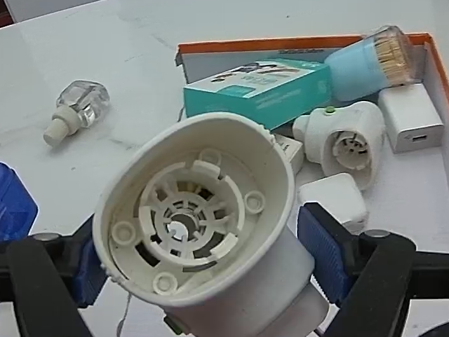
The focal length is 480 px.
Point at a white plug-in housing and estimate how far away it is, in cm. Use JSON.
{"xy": [340, 138], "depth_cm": 31.4}
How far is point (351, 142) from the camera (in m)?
0.316
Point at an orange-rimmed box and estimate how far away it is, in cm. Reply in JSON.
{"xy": [425, 195], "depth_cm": 30.9}
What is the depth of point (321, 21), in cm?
50.1
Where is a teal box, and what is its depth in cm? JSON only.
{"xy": [269, 92], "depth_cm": 32.2}
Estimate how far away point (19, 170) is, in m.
0.412
